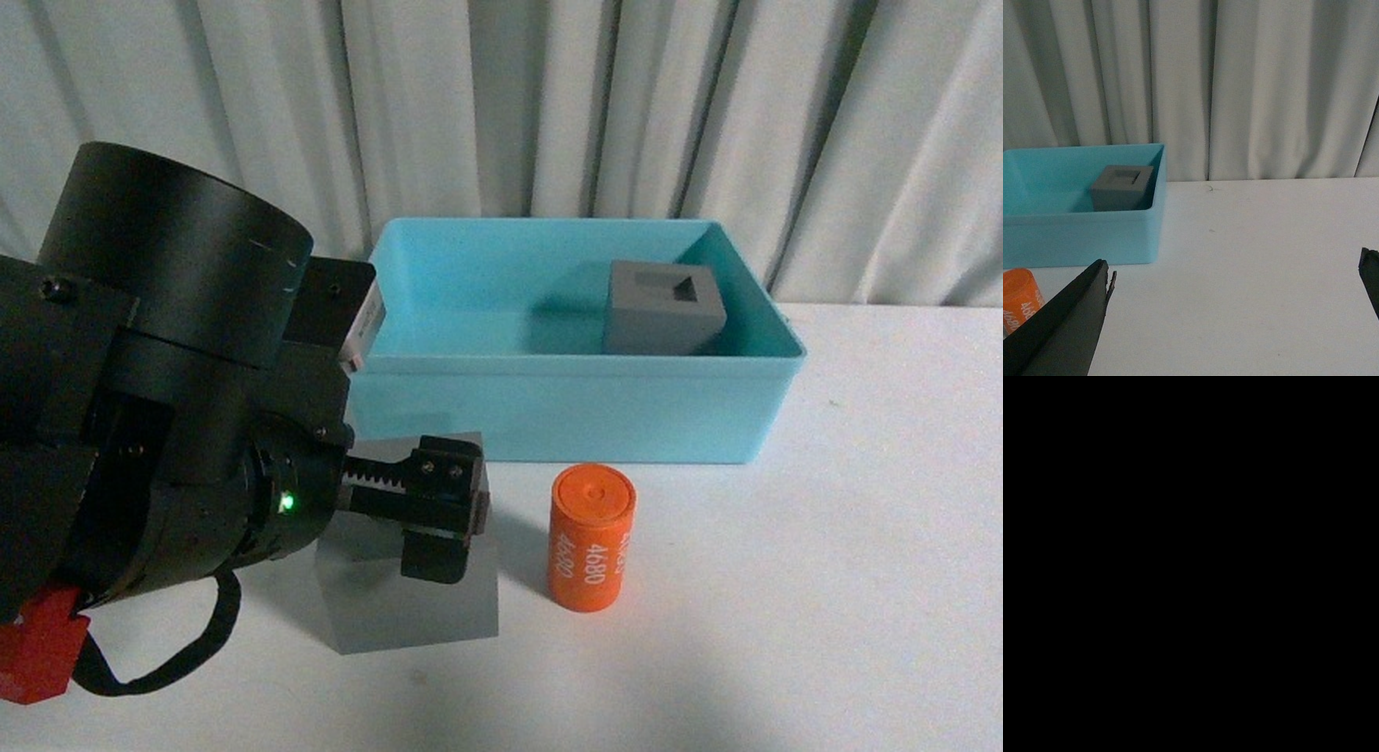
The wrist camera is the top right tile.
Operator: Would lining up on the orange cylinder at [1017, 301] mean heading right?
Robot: No
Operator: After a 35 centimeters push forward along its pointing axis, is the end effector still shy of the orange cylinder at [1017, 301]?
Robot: No
